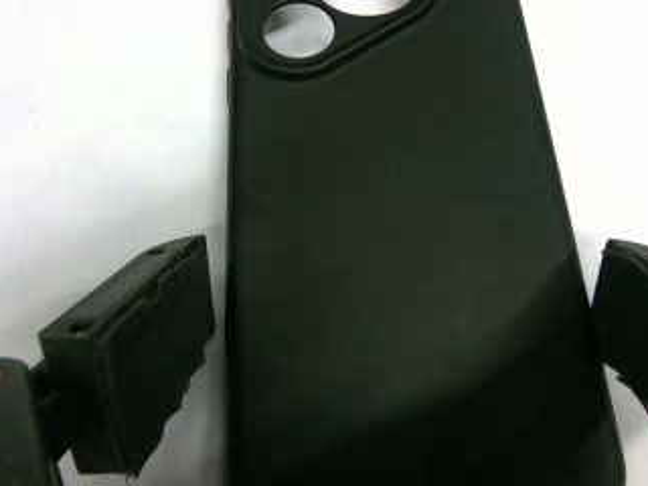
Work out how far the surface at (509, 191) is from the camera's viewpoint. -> 9.0 centimeters
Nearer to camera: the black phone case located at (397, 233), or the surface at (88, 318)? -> The surface at (88, 318)
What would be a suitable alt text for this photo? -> A black phone case lies on a white surface between the two jaws of a gripper.
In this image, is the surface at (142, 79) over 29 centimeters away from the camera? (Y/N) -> N
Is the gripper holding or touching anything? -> The left jaw is clear of the object between the jaws, while the right jaw is very close to its edge and may be touching it.
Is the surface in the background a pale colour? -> Yes, it's whitish
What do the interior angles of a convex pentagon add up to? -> 540 degrees
